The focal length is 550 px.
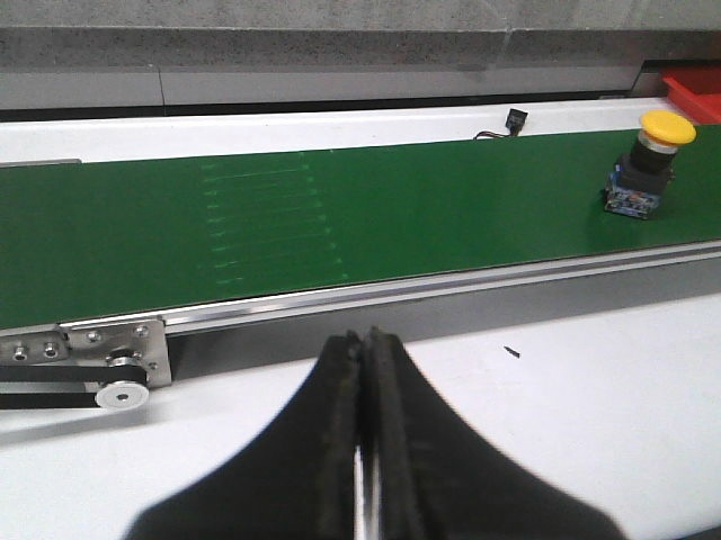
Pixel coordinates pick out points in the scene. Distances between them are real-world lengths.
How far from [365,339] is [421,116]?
561 mm

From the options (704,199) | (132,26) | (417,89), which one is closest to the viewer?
(704,199)

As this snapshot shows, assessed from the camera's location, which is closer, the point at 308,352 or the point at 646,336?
the point at 308,352

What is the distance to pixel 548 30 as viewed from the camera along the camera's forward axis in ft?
2.07

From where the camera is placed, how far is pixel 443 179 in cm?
44.3

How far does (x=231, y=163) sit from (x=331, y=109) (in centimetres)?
24.5

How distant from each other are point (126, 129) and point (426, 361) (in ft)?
1.25

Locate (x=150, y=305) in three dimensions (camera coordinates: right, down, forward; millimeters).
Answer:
(-121, 35, 318)

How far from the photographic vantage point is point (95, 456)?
32.3 cm

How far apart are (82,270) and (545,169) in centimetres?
35.9

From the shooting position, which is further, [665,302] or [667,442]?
[665,302]

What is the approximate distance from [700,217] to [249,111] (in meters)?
0.45

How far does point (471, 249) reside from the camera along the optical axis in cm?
38.5

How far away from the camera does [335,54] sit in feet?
1.91

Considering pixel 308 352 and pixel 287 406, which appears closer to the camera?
pixel 287 406

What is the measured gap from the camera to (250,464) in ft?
0.23

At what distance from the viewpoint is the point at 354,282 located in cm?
35.0

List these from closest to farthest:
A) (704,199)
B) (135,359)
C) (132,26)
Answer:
(135,359) → (704,199) → (132,26)

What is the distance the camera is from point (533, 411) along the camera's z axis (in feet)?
1.24

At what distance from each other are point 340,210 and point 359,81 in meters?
0.28

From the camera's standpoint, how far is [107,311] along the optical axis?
31.2 cm

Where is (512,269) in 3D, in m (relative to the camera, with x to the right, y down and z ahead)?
(0.104, 0.017, 0.380)

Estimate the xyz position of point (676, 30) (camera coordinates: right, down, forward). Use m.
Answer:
(0.384, -0.261, 0.677)
